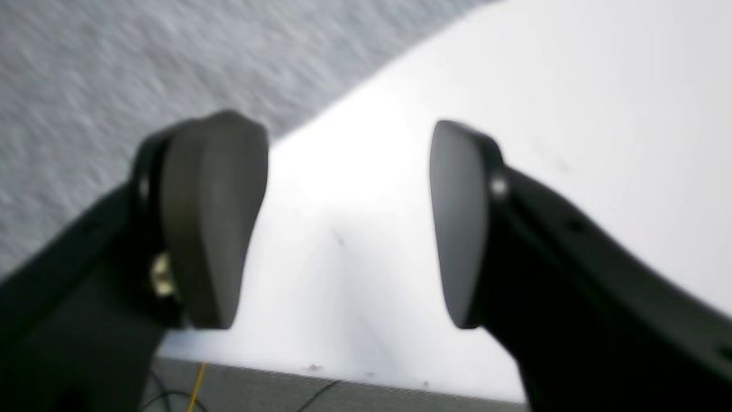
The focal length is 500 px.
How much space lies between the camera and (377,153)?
18.5 centimetres

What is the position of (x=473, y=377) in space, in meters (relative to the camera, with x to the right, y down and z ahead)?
(0.038, 0.061, 0.183)

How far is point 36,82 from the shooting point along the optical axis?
16.9cm

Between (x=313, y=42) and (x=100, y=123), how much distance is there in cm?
8.4

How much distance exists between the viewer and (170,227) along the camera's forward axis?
0.078 metres

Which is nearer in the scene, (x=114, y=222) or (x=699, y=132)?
(x=114, y=222)

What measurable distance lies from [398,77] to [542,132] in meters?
0.060

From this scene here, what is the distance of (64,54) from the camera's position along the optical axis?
172 mm

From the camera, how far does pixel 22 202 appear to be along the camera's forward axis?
0.535ft

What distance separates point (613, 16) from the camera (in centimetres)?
20.3

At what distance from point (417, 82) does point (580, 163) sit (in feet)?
0.231

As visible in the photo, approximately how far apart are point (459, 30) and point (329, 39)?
5.1 centimetres

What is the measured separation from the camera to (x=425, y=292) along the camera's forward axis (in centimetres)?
18.3

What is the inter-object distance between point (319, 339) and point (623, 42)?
0.549 feet

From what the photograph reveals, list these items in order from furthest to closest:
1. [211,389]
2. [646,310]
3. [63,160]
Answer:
[211,389] → [63,160] → [646,310]

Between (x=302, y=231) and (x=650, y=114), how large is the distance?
0.147 metres

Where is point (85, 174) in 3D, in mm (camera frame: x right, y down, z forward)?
(-100, -11, 168)

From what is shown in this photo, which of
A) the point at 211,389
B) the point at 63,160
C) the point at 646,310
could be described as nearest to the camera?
the point at 646,310

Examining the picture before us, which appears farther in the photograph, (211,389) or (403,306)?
(211,389)

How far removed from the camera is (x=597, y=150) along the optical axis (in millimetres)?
198

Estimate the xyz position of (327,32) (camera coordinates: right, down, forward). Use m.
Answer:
(-0.015, -0.068, 0.190)

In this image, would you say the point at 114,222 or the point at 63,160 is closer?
the point at 114,222

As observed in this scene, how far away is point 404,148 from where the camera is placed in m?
0.187
